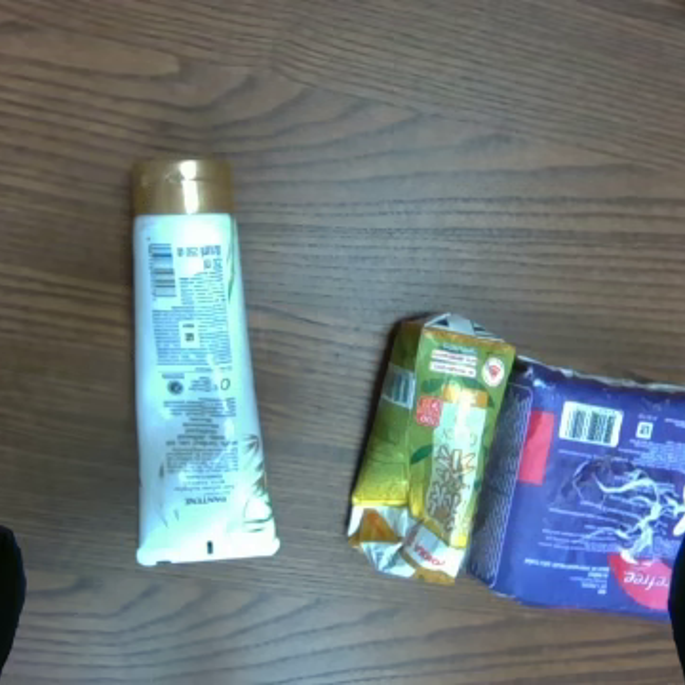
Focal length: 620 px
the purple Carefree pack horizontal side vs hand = right
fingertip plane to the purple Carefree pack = 7.5 inches
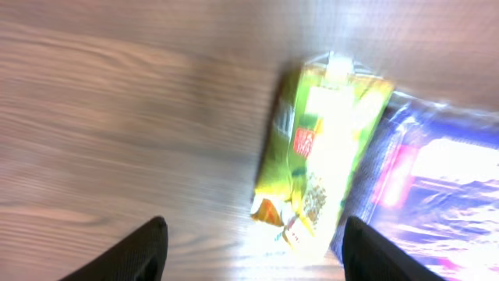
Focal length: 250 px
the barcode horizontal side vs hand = right
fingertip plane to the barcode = 3.2 inches
